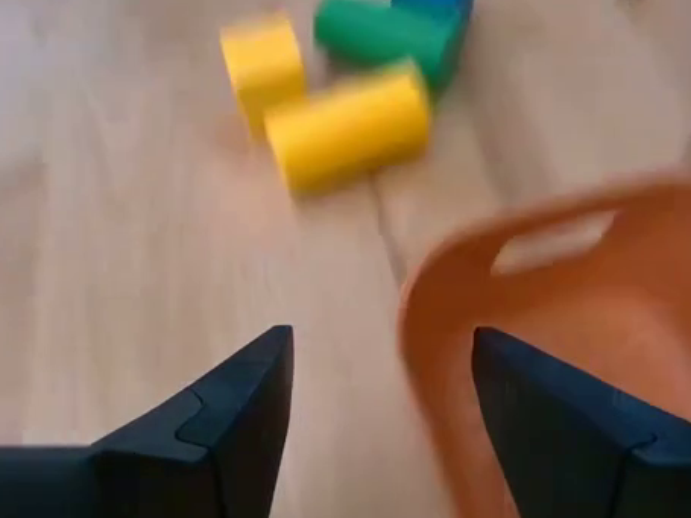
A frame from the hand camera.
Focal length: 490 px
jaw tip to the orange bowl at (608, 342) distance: 9.5 cm
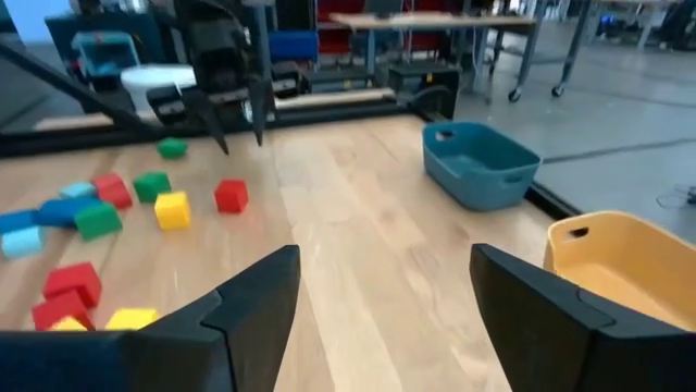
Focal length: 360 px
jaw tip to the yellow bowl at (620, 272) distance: 33.4 cm
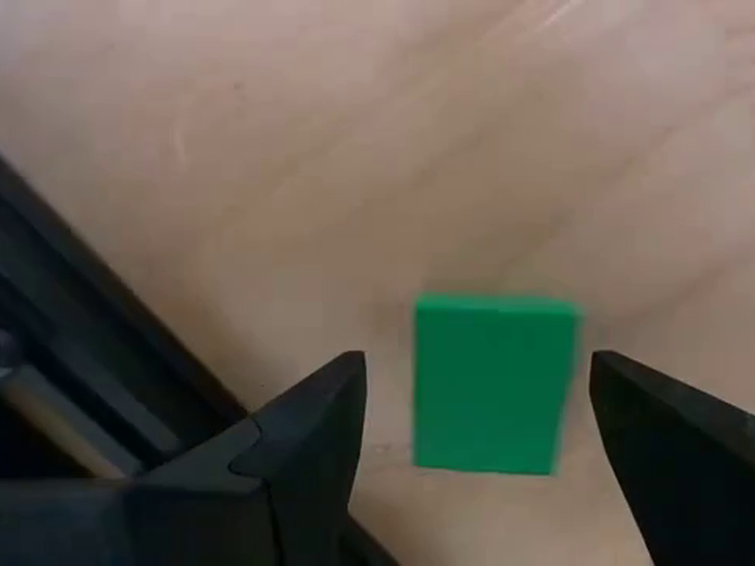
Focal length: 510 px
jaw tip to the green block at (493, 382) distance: 0.7 cm
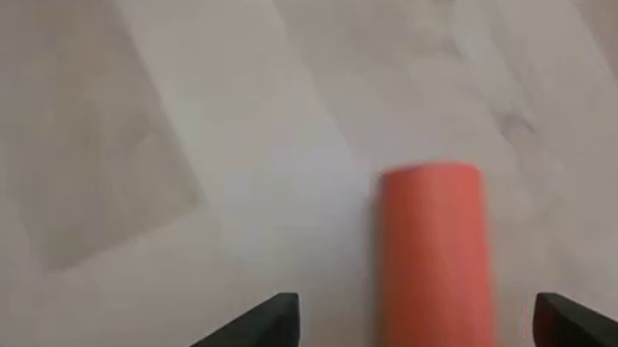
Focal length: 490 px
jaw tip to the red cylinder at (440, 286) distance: 1.2 cm
